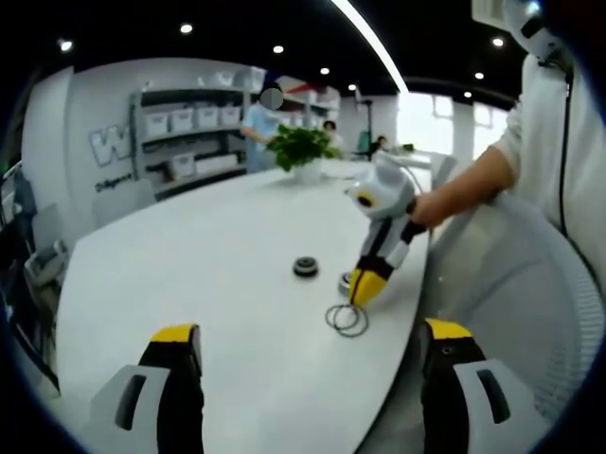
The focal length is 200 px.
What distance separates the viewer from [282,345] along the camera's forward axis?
0.21 m

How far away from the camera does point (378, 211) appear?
0.851 ft

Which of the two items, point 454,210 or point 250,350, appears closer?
point 250,350

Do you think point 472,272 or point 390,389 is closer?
point 390,389

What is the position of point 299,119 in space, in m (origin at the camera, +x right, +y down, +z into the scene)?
(-0.150, -2.077, 3.310)

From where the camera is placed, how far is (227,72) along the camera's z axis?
179.3cm

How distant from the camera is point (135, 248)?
42.7cm

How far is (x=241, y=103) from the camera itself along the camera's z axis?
96.16 inches

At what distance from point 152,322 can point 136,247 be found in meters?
0.35

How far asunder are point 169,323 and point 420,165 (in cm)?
334.4

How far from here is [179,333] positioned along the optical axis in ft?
0.27

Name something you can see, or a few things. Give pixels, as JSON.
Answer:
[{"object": "rings", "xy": [347, 320]}]

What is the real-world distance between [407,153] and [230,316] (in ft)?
14.73

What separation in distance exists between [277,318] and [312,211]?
0.41 m

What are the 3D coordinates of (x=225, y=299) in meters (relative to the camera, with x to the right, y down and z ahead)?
(-0.127, 0.104, 0.282)

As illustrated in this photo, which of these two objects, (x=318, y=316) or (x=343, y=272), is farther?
(x=343, y=272)

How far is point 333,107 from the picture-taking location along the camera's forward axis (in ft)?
13.42

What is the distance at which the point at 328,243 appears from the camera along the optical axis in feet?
1.42
